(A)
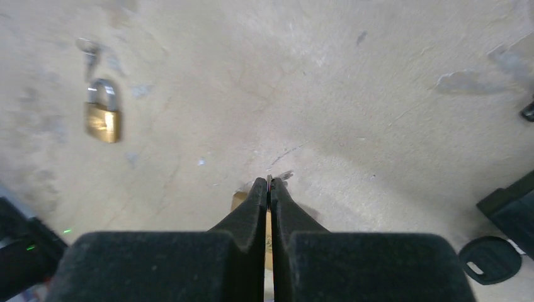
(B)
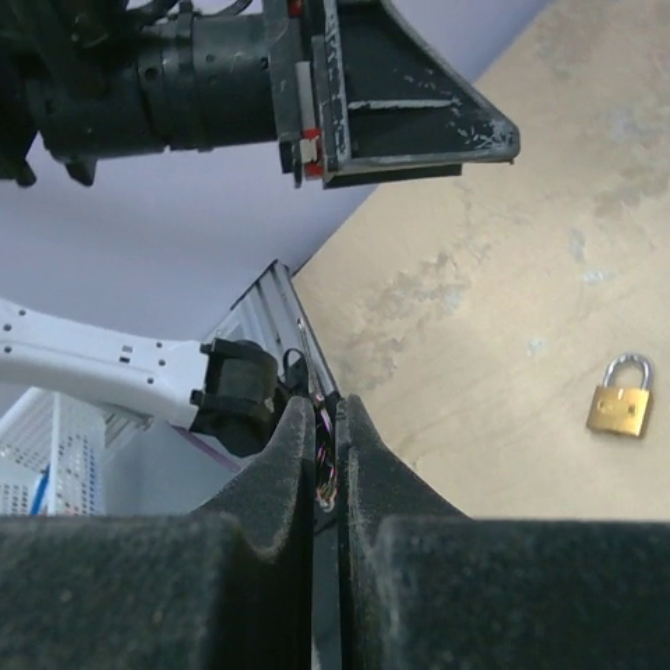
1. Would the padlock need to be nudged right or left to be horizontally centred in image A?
Right.
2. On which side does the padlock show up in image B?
Right.
